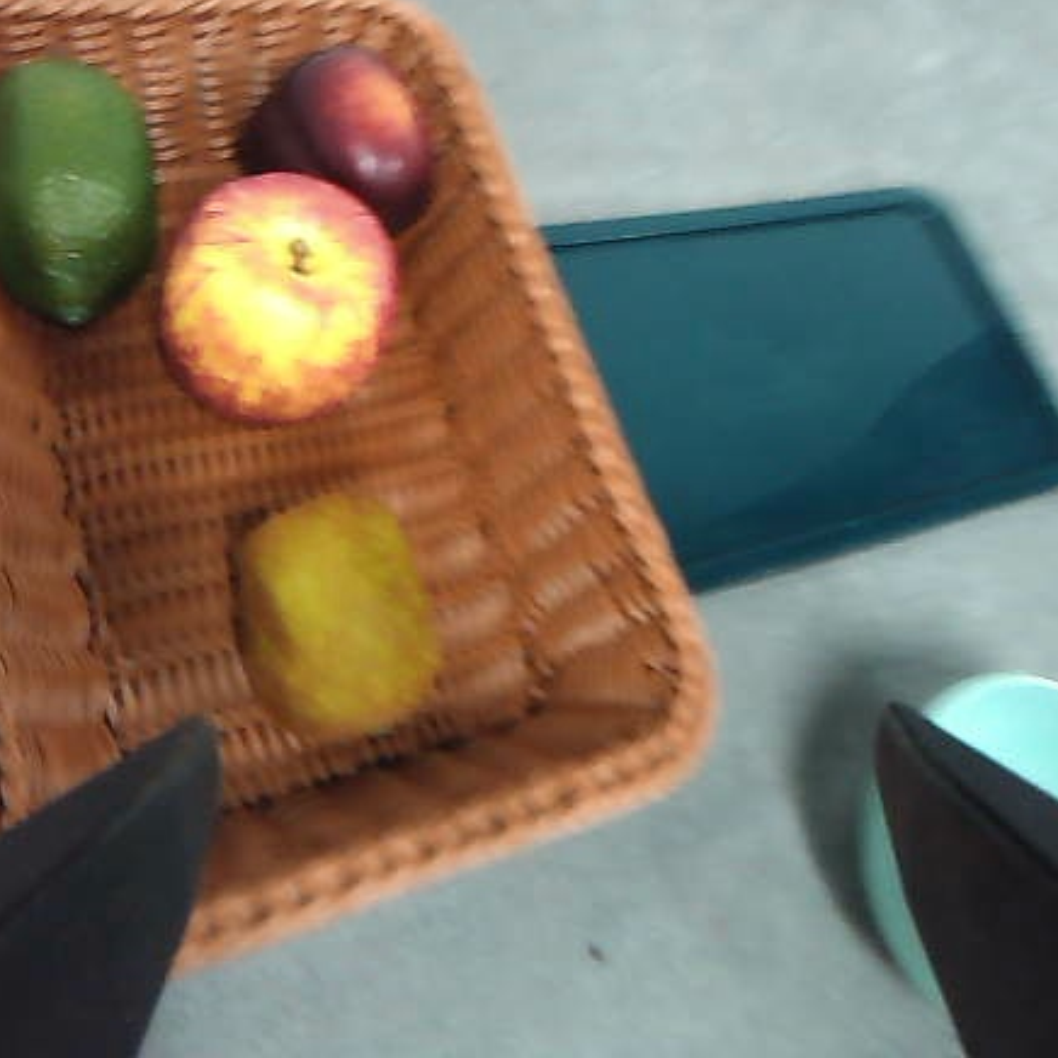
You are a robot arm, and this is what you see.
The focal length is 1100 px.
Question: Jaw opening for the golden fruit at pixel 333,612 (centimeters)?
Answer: 5.4cm

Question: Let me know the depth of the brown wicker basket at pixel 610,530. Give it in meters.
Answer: 0.344m

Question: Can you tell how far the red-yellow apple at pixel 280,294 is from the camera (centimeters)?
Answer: 31.4cm

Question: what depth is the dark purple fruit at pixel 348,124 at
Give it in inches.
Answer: 13.9in

